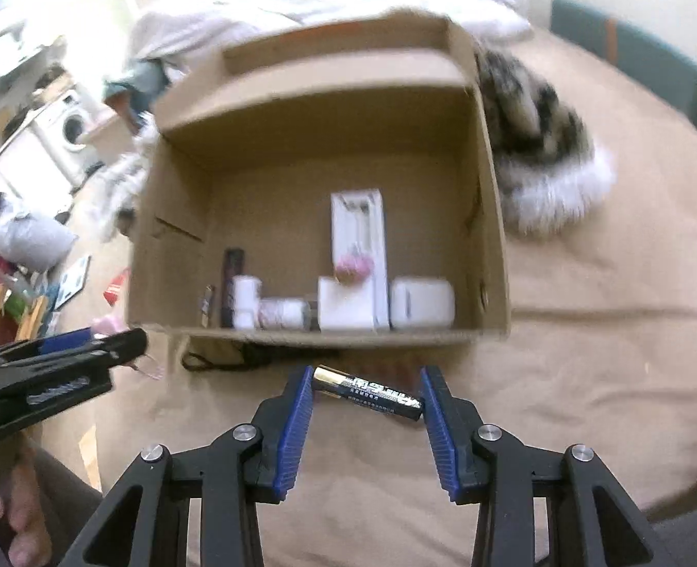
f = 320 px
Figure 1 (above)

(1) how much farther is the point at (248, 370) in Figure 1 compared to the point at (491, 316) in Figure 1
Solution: The point at (248, 370) in Figure 1 is farther by 0.064 m.
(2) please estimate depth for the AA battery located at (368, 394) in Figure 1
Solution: Somewhere near 0.110 m.
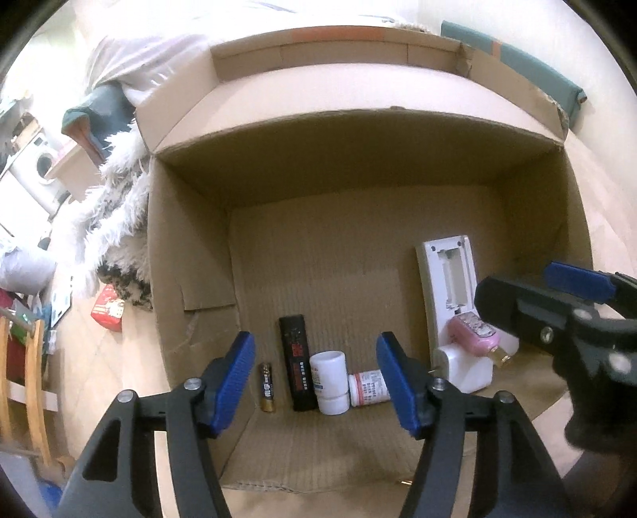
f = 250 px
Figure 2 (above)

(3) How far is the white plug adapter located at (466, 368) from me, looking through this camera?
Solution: Approximately 0.141 m.
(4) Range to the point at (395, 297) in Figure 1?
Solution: About 0.269 m from the camera.
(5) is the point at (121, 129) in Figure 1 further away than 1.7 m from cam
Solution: No
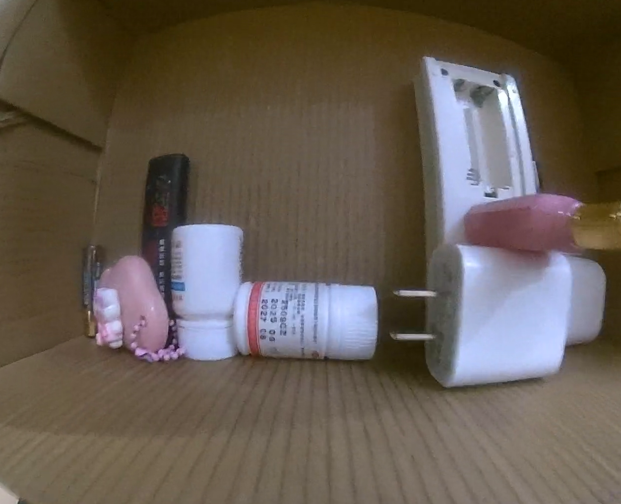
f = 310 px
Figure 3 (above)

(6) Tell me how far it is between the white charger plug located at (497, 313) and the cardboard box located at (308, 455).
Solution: They're about 0.058 m apart.
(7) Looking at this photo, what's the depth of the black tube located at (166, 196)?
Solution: Around 0.114 m.
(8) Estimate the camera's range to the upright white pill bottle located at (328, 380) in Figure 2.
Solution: Estimated at 0.166 m.
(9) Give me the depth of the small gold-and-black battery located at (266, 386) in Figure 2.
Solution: It's about 0.182 m away.
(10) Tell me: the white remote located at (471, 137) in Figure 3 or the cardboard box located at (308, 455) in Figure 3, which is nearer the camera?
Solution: That would be the cardboard box.
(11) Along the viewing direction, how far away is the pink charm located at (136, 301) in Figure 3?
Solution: Roughly 0.094 m from the viewpoint.
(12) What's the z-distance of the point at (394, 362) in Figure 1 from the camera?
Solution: Close to 0.260 m.
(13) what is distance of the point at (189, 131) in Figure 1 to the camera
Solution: Estimated at 0.257 m.
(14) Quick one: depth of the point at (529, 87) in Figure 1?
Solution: Somewhere near 0.279 m.
